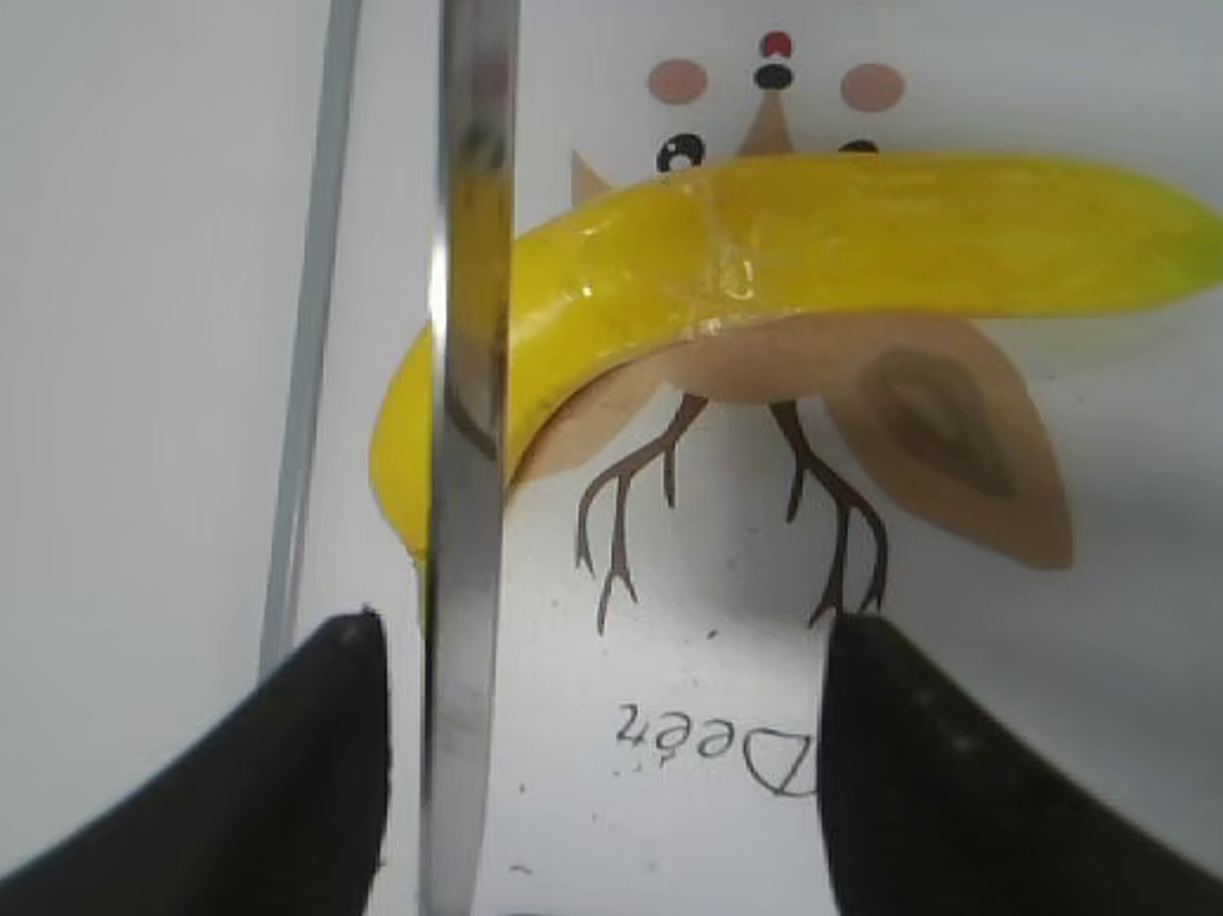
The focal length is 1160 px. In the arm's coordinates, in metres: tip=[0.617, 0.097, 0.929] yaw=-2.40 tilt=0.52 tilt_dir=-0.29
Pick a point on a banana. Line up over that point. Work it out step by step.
Banana: at (754, 241)
Spot straight below the gripper: (771, 598)
Offset right in the image ≈ 0.001 m
Offset up in the image ≈ 0.072 m
Image right, in the arm's axes = (cos(yaw), sin(yaw)) = (cos(-2.40), sin(-2.40)) = (-0.737, -0.675)
Image up, in the arm's axes = (-sin(yaw), cos(yaw)) = (0.675, -0.737)
Move = offset right × image right + offset up × image up = 0.001 × (-0.737, -0.675) + 0.072 × (0.675, -0.737) = (0.048, -0.054) m
New position = tip + move = (0.617, 0.097) + (0.048, -0.054) = (0.665, 0.043) m
Length of the move = √(0.048² + (-0.054)²) = 0.072 m
Lined up already (within 0.02 m)? 0.072 ≥ 0.02, so no
